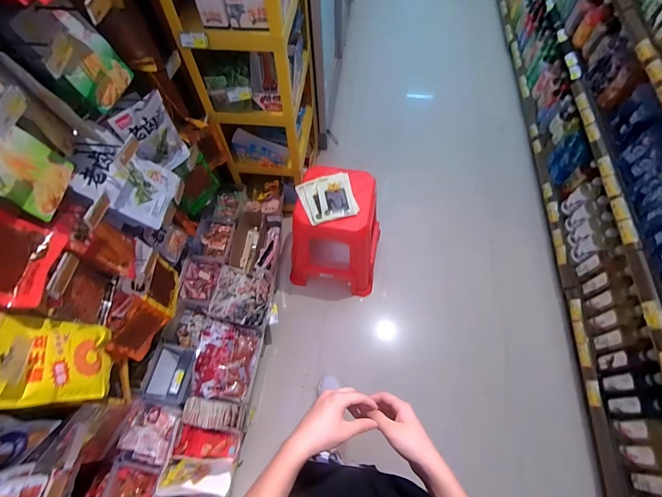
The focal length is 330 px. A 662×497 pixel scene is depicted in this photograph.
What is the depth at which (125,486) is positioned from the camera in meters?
1.07

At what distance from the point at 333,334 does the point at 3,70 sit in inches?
58.93

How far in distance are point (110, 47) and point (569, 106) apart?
1977 mm

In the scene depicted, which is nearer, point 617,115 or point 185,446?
point 185,446

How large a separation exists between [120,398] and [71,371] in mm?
348

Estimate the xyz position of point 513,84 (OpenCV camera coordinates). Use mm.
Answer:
(1203, -1083, 2260)

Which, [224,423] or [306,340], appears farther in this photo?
[306,340]

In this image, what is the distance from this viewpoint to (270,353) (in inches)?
59.88

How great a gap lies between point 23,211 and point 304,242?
32.46 inches

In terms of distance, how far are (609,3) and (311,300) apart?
1862 millimetres

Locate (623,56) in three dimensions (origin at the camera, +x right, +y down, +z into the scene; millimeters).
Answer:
(1164, -764, 1380)

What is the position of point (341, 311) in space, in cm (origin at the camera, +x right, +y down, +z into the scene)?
(4.9, 33.2, 172.3)

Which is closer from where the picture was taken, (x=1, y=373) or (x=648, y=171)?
(x=1, y=373)

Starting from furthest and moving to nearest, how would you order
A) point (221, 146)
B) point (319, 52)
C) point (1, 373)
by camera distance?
1. point (319, 52)
2. point (221, 146)
3. point (1, 373)

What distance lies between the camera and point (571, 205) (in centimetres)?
159.3

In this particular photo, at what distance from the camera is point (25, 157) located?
68.5 centimetres

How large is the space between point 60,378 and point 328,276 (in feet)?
3.29

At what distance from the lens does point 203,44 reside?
102.0cm

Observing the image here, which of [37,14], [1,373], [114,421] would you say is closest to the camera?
[1,373]

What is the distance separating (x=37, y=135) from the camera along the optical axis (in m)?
0.73

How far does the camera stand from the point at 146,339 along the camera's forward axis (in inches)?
43.05

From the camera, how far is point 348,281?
1.60 meters

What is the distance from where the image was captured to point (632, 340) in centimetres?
119.2
